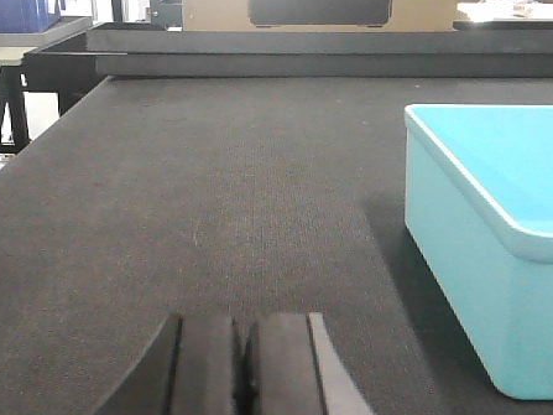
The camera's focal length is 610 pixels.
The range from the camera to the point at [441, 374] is 351 millimeters.
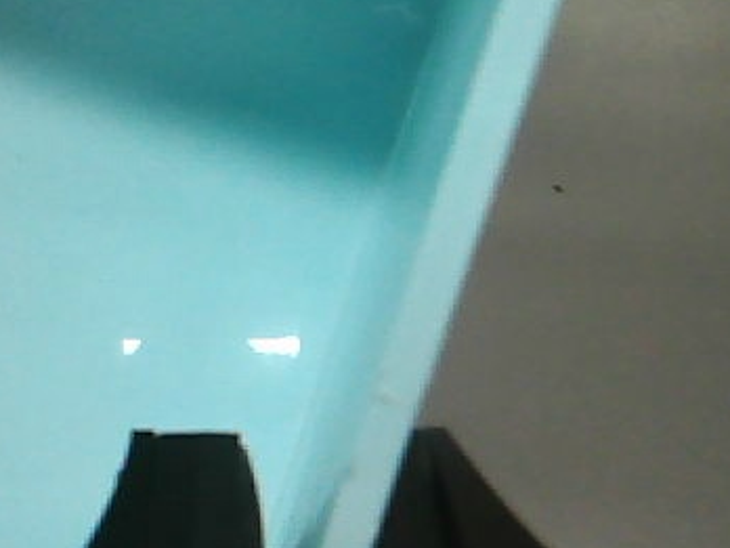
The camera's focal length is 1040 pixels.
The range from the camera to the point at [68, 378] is 205 millimeters.
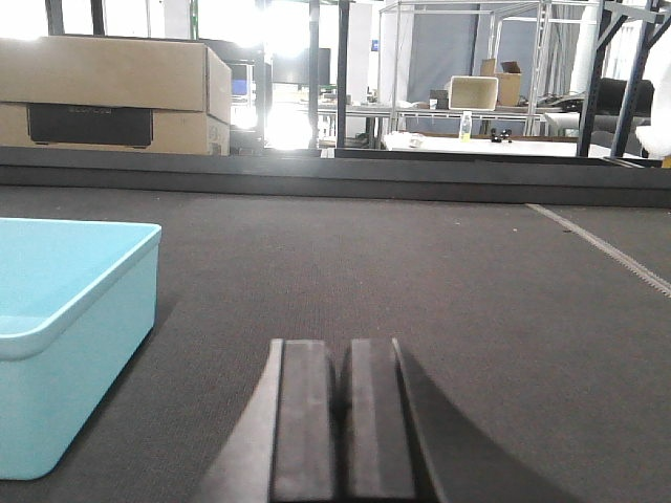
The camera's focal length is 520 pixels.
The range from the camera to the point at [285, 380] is 97 millimeters.
